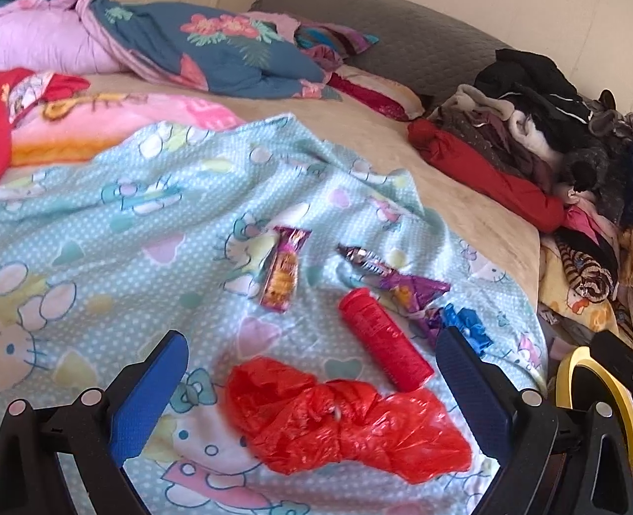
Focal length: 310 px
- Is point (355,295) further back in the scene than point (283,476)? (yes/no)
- yes
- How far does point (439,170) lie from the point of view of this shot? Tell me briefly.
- 73.9 centimetres, roughly.
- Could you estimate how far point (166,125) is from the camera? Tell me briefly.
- Depth: 30.5 centimetres.
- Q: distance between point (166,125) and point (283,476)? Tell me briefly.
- Close to 36.3 centimetres.
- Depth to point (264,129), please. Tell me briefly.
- Somewhere near 43.8 centimetres.
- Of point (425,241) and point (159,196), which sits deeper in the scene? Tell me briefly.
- Looks like point (425,241).
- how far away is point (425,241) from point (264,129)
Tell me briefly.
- Just about 28.9 centimetres.
